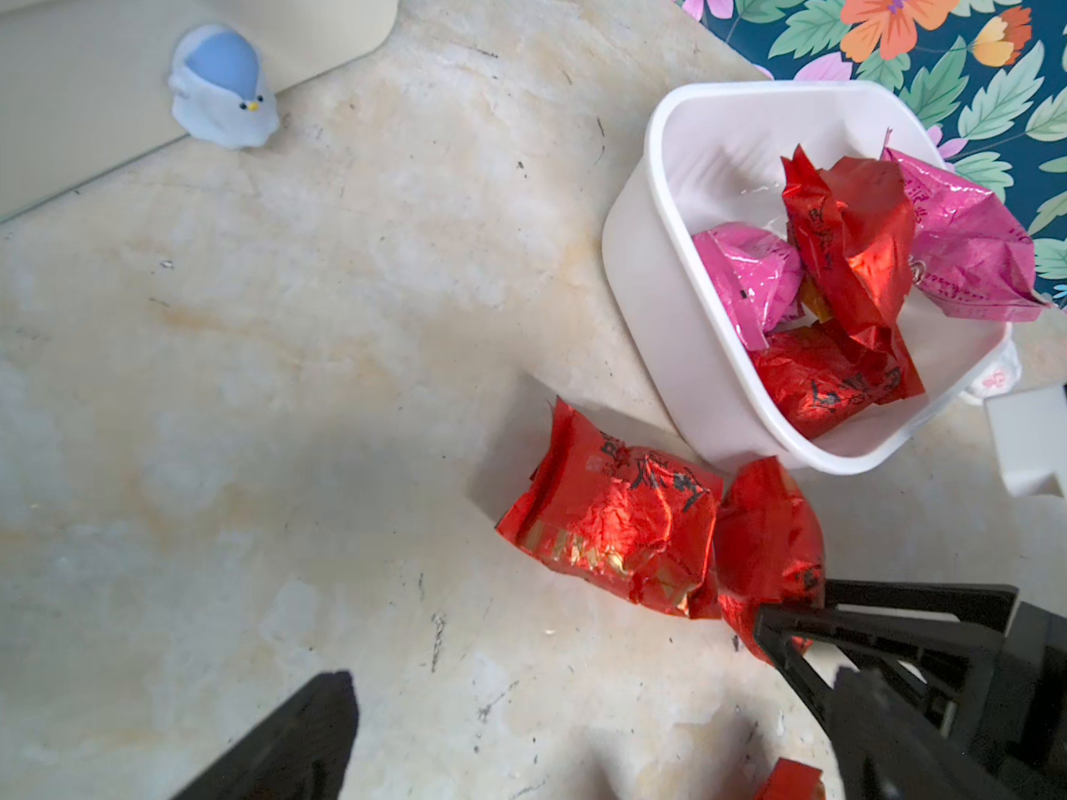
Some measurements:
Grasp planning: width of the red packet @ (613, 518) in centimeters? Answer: 6.9
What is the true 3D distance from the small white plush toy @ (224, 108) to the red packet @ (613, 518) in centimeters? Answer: 17.2
